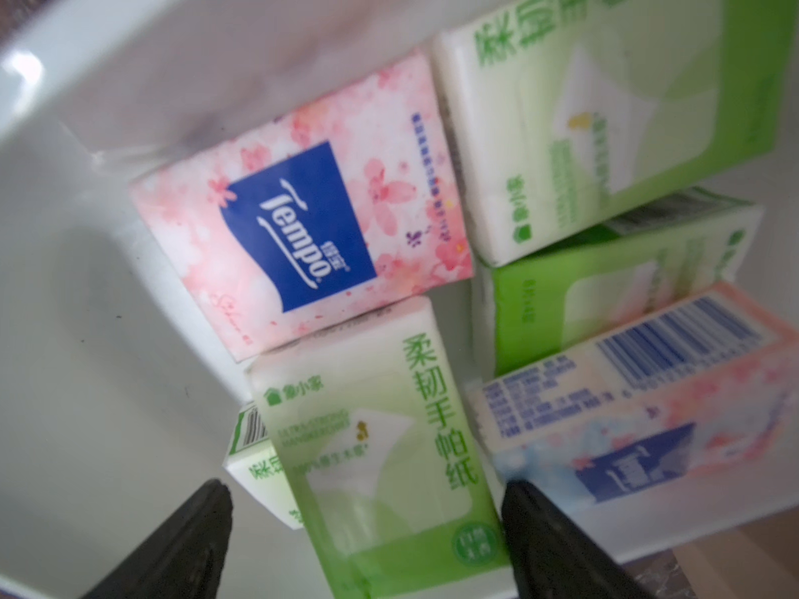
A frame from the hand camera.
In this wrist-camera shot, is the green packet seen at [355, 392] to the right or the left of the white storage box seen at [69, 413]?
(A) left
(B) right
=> (B) right
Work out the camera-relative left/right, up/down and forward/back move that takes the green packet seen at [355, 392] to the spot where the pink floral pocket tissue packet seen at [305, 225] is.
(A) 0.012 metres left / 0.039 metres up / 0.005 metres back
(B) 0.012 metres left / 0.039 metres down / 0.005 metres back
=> (A) 0.012 metres left / 0.039 metres up / 0.005 metres back
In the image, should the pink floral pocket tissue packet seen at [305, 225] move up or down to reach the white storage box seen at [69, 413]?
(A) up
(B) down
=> (B) down
